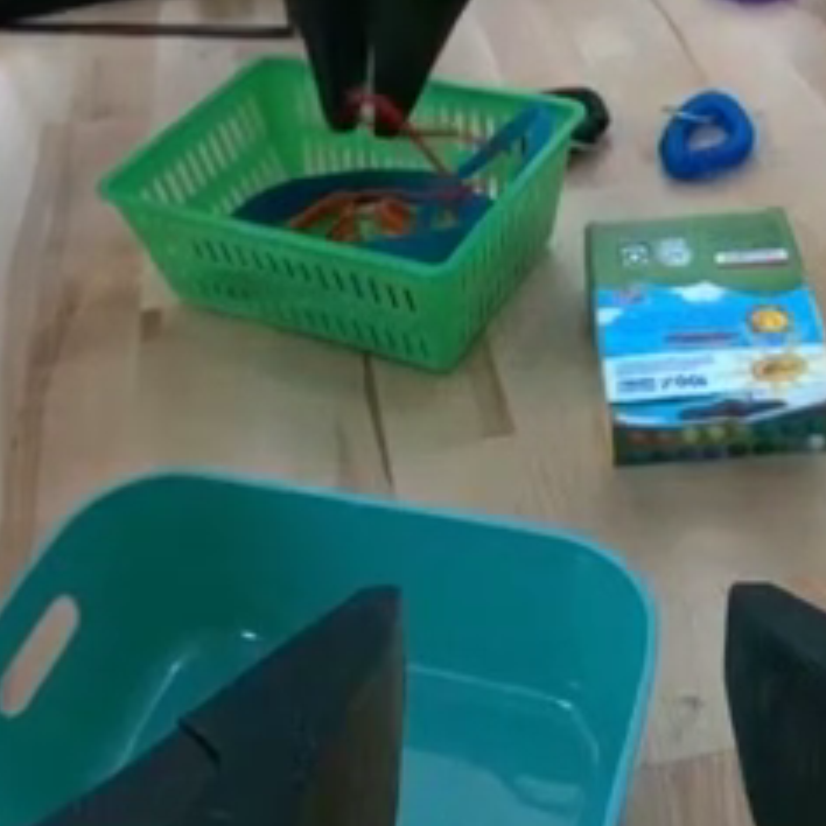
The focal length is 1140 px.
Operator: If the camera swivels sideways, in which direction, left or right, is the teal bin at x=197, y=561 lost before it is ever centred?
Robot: right
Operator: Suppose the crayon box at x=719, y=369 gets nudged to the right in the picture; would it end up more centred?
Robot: no
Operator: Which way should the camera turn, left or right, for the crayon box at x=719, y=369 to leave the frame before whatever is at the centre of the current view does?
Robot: left
